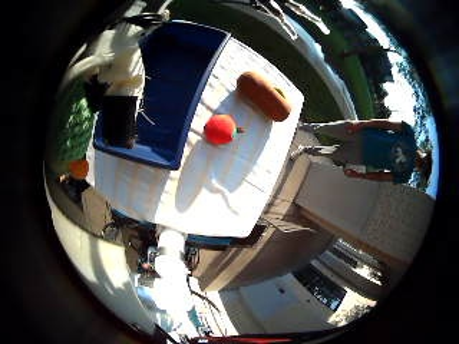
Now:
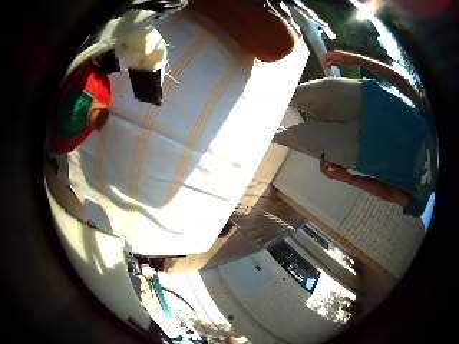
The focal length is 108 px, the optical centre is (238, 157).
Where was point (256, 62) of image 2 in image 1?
[273, 120]
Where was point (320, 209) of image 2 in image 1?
[342, 219]
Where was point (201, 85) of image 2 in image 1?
[253, 136]
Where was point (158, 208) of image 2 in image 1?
[231, 192]
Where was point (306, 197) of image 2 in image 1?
[327, 209]
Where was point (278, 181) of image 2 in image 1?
[301, 197]
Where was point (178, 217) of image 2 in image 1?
[239, 199]
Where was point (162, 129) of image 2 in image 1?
[239, 154]
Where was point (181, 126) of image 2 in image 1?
[246, 153]
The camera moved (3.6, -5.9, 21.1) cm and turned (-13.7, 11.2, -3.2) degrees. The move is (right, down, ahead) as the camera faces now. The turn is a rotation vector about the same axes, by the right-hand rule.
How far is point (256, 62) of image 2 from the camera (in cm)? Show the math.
Same point in image 1: (273, 120)
Lens distortion: too large to triangulate
Depth ≈ 14.6 cm
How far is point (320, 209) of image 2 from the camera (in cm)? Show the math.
Same point in image 1: (342, 219)
Lens distortion: too large to triangulate
Depth ≈ 102.9 cm
